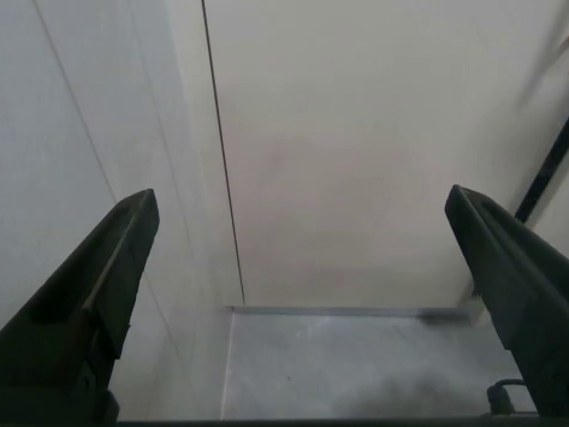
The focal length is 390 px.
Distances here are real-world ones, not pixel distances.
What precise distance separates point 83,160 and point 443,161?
1.411 ft

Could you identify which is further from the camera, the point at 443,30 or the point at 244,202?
the point at 244,202

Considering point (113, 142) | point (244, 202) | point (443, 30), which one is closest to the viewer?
point (113, 142)

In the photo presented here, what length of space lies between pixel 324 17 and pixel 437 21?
0.365 ft

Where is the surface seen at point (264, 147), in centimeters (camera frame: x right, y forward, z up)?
(-2.5, 48.6, 8.2)

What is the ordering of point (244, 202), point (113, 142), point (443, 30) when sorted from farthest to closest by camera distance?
point (244, 202), point (443, 30), point (113, 142)

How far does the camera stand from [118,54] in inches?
10.21

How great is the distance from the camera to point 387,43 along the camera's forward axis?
15.85 inches

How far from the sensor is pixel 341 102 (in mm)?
447

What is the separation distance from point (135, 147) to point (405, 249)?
0.463 metres

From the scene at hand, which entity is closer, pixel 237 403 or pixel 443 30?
pixel 443 30

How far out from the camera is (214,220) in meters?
0.570

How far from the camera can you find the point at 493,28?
394 mm

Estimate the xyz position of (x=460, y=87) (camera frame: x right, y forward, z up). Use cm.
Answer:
(19.3, 43.6, 13.9)

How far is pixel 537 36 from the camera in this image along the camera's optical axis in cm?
40.1

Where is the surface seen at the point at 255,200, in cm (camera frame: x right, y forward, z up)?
(-4.0, 54.3, 1.8)

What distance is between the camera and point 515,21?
0.391m

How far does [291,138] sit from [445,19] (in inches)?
7.92

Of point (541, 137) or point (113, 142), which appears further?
point (541, 137)

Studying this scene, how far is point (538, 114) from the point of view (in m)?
0.461

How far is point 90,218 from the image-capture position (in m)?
0.219

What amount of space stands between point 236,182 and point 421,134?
239 mm

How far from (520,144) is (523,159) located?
0.083 feet
